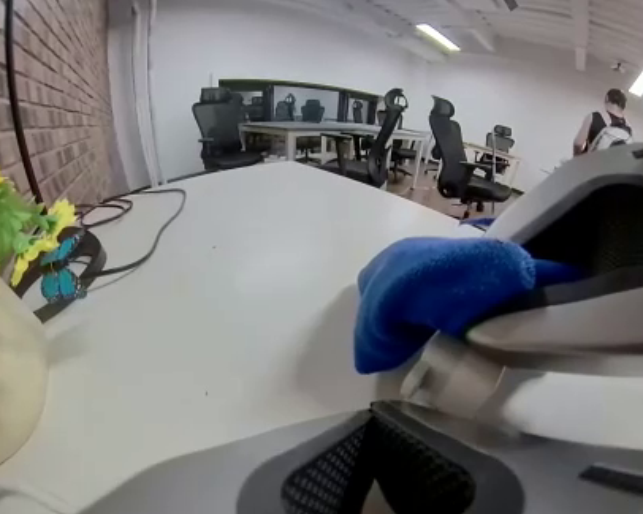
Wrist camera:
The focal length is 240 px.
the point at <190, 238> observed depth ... 276 millimetres
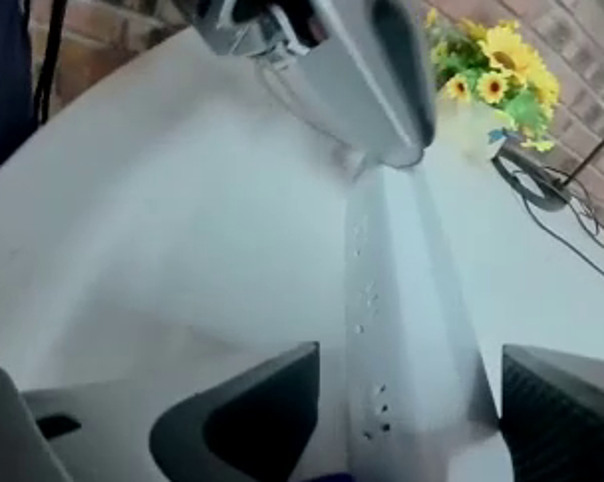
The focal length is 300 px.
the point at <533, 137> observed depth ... 267 millimetres
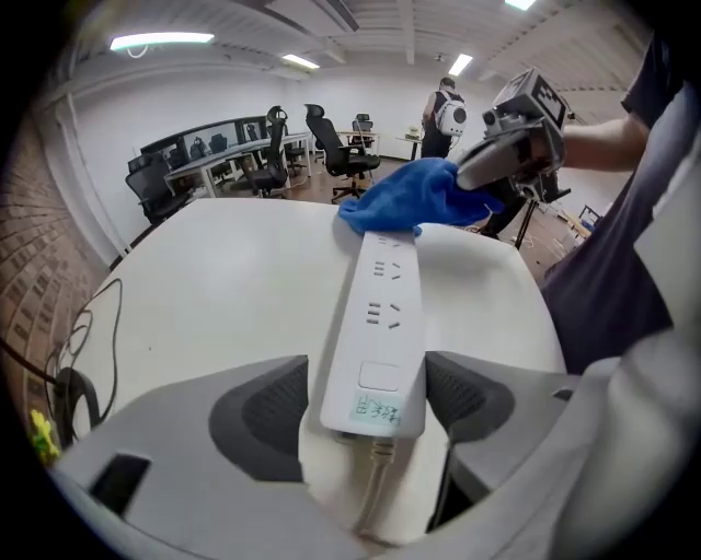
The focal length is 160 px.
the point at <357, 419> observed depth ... 66 millimetres
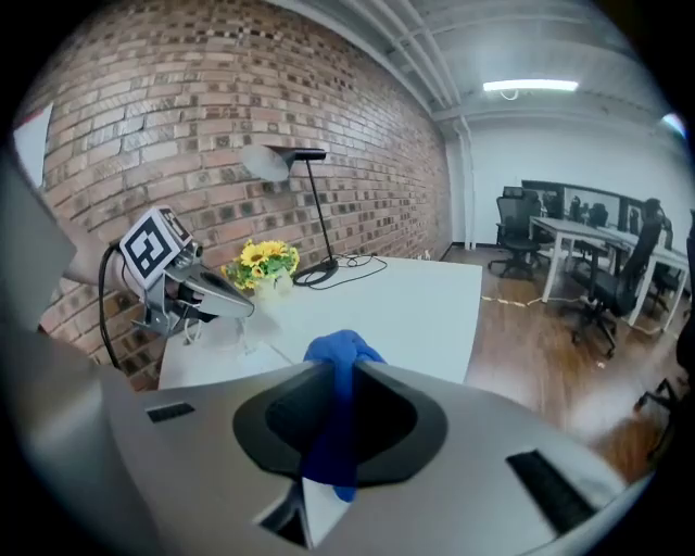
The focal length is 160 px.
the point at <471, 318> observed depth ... 250 millimetres
